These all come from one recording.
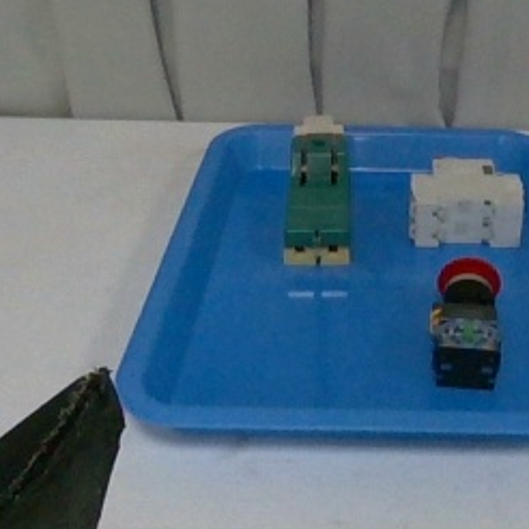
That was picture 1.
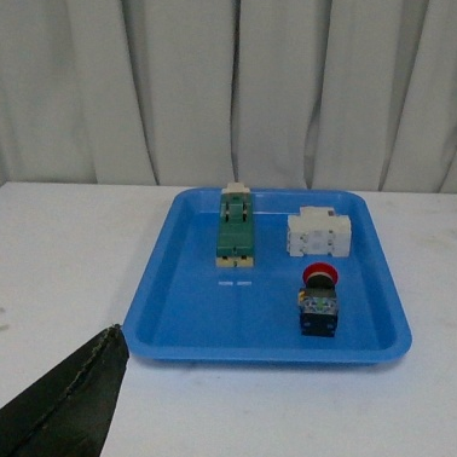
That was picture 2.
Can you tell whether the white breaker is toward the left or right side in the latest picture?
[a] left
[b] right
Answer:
b
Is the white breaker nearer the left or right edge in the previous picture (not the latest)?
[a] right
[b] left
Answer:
a
